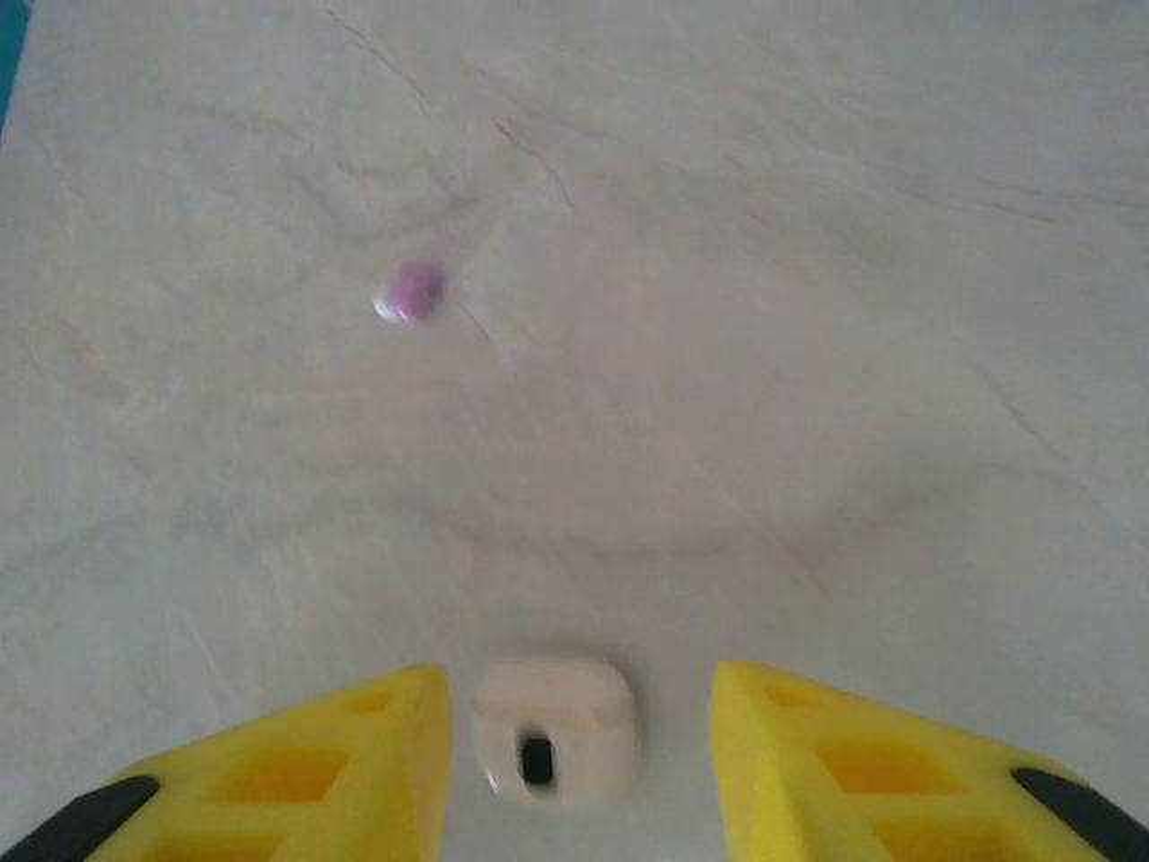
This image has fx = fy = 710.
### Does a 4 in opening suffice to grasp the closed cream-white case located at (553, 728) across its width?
Yep.

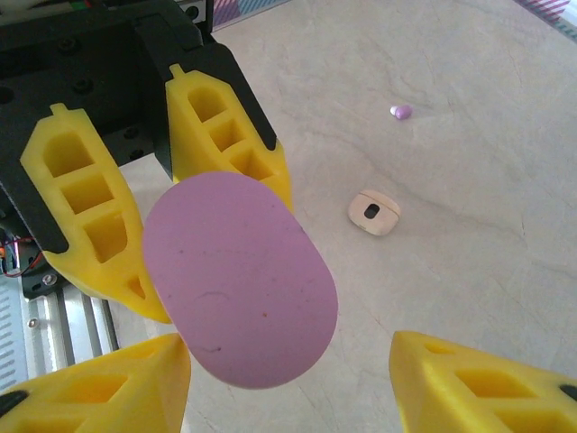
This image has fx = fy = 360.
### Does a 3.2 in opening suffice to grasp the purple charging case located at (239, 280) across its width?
Yep.

